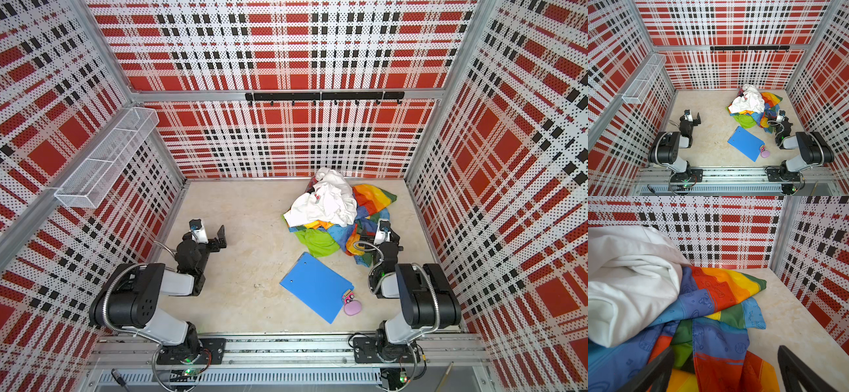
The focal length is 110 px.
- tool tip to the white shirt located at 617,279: 15 cm
